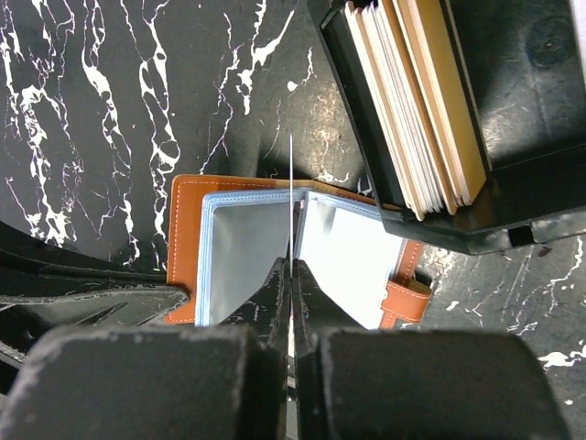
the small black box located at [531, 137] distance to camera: 17.4 centimeters.
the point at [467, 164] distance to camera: 14.8 centimeters.
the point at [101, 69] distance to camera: 26.1 centimeters.
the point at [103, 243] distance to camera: 32.5 centimeters.
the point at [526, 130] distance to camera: 17.4 centimeters.
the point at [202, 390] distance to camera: 3.1 centimeters.
